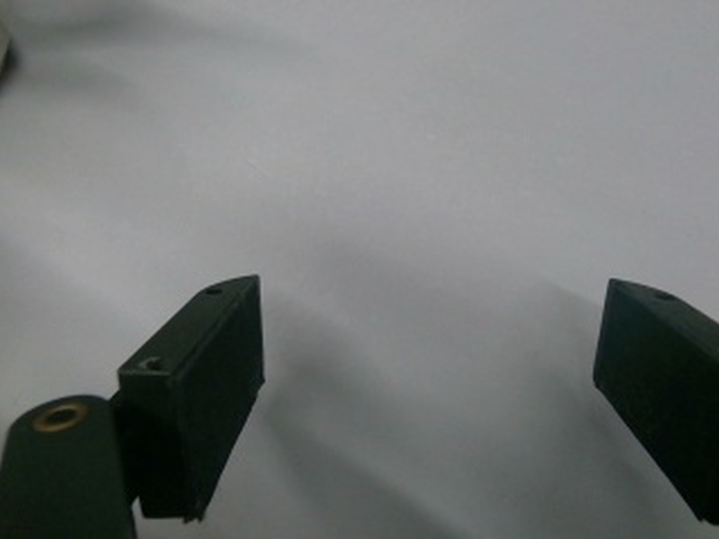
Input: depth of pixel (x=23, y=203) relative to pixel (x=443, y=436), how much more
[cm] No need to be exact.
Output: Just about 4 centimeters.
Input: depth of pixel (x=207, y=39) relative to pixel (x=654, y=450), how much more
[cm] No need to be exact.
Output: Just about 10 centimeters.
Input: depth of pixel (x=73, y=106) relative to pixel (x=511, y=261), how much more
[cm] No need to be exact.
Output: Just about 3 centimeters.
